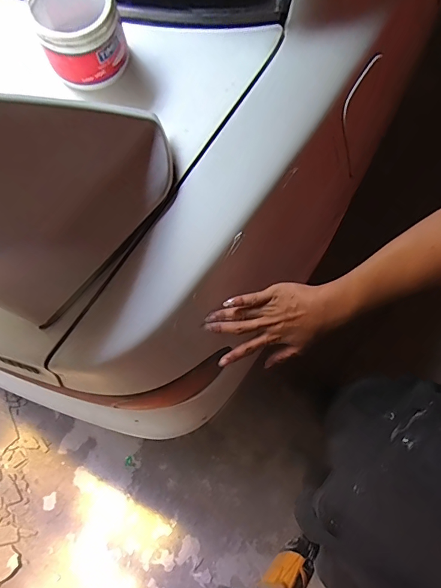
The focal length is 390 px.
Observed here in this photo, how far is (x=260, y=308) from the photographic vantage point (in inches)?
21.73

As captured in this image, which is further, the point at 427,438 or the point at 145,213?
the point at 145,213

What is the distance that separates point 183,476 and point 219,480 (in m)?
0.127

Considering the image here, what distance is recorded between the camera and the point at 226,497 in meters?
1.299

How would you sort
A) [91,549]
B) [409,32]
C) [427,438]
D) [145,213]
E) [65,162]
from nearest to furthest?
[427,438]
[65,162]
[145,213]
[409,32]
[91,549]

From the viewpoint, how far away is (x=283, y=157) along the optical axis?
677 mm

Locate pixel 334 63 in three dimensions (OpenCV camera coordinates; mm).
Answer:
(172, -337, 617)

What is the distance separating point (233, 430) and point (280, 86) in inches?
43.52

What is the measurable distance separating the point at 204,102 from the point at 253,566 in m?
1.342

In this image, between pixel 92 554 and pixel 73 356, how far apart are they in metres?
1.137

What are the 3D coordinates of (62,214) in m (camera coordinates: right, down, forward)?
(-0.182, -0.089, 0.482)

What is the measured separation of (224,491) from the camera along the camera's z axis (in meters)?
1.309

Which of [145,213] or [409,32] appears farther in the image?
[409,32]

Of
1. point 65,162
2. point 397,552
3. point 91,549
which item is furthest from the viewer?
point 91,549

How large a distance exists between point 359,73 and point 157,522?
1.381m

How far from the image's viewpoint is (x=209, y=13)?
59.2 centimetres

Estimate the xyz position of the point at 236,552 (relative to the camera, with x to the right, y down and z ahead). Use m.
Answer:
(0.054, 0.881, 1.237)

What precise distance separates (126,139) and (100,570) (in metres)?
1.369

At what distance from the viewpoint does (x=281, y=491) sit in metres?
1.282

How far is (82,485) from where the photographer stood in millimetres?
1342

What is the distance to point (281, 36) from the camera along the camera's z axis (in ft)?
1.956

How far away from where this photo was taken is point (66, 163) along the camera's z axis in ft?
1.542
